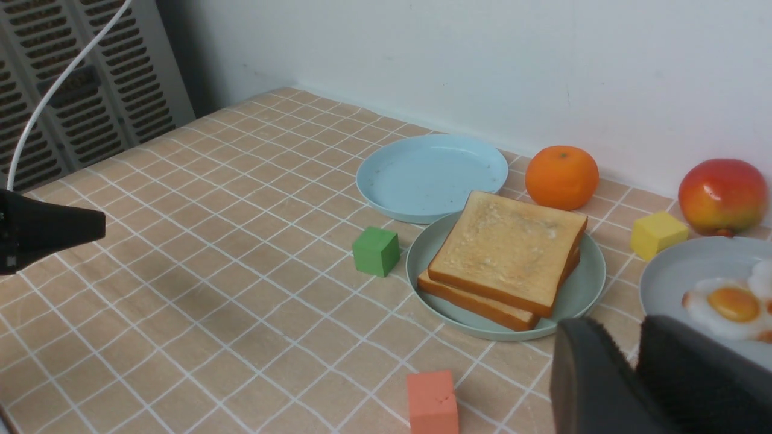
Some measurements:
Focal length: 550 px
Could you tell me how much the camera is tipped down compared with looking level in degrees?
36°

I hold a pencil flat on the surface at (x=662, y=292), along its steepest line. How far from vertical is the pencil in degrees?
80°

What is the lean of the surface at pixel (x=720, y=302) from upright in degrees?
82°

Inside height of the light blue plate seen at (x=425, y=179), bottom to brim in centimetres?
1.4 centimeters

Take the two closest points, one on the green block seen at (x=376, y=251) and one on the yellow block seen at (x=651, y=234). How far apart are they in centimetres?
22.9 centimeters

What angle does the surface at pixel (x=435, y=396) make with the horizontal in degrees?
2°

